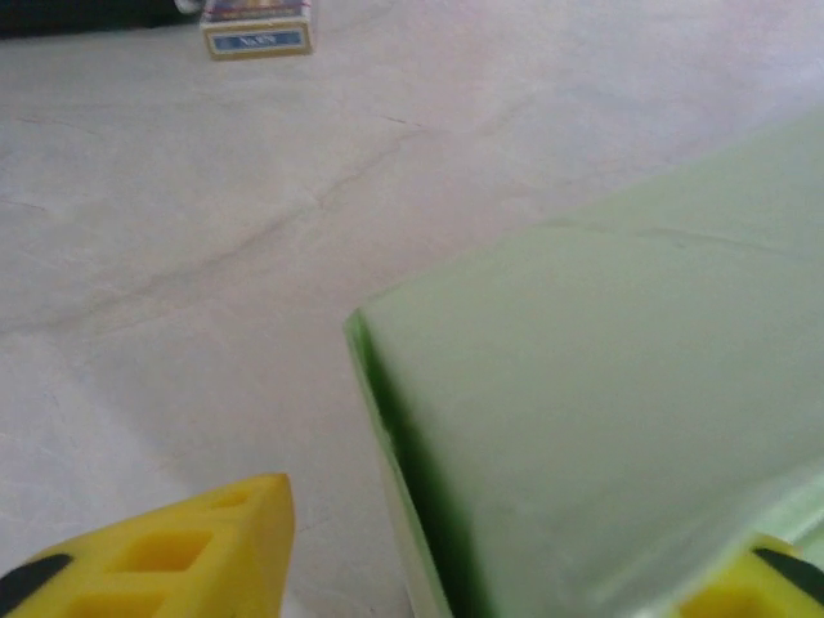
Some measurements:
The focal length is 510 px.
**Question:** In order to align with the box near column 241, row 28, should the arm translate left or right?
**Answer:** left

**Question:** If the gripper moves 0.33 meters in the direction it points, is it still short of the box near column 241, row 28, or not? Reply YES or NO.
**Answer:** NO

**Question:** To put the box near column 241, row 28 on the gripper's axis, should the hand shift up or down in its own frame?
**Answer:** up

